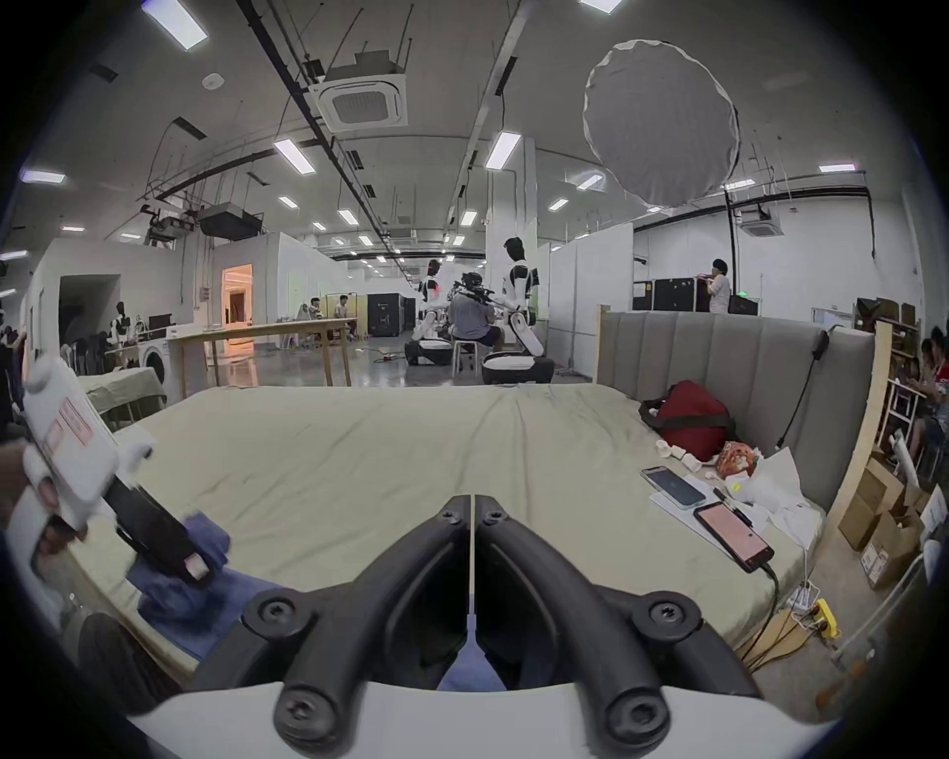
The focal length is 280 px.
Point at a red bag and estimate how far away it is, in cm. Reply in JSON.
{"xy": [693, 420], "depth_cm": 53.2}
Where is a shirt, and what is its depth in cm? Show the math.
Location: (469, 315)
Endpoints: (448, 312), (489, 325)
Size in the image = √((489 − 448)² + (325 − 312)²) = 43 px
Real size ≈ 49.3 cm
Distance from the camera = focal length × real size ÷ size in the image = 280 × 49.3 ÷ 43 = 321.0 cm
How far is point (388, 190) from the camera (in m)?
6.413
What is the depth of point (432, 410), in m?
0.871
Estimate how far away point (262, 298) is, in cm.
545.0
